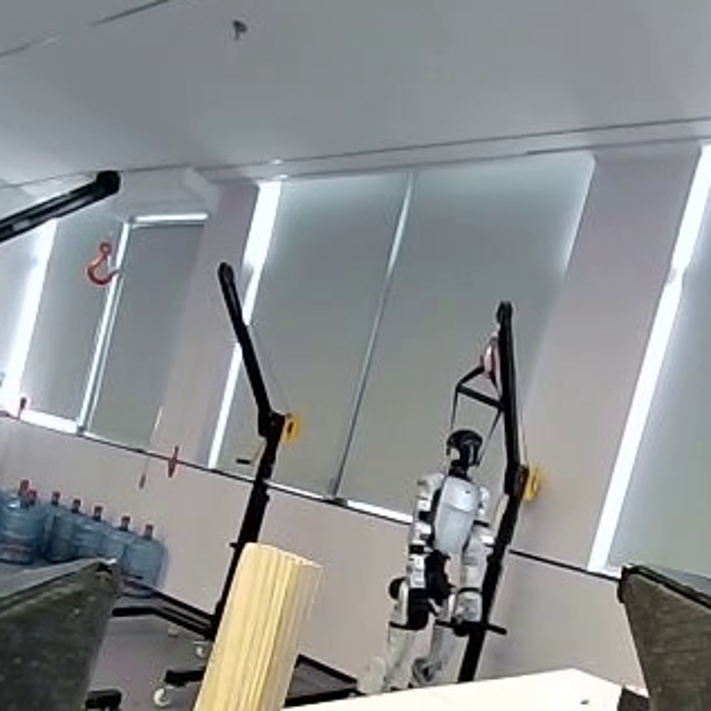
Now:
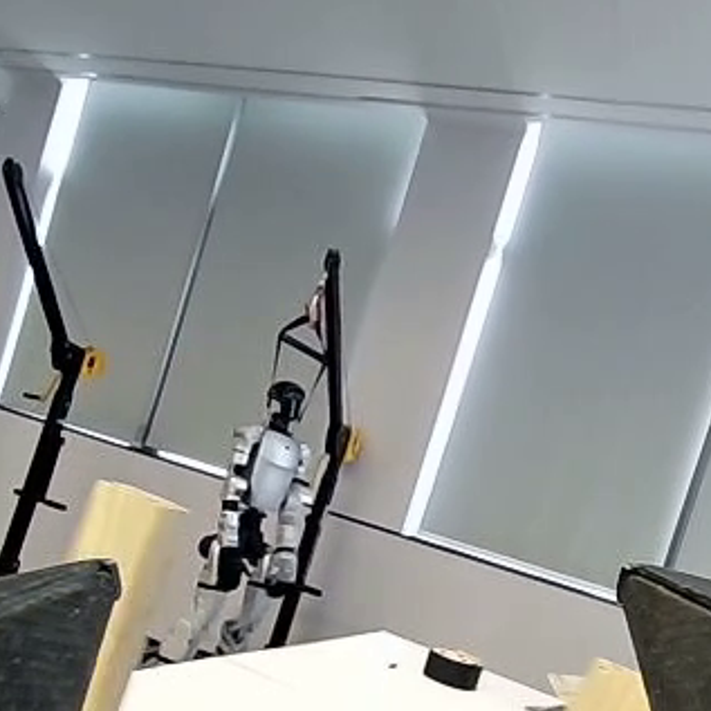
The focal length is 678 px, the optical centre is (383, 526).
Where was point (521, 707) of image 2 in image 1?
out of view
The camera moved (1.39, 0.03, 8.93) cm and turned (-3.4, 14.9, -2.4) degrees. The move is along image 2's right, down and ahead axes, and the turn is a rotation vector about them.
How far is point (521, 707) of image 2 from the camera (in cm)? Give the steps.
Same point in image 1: out of view, so can't triangulate
Depth by eye ≈ 108.6 cm
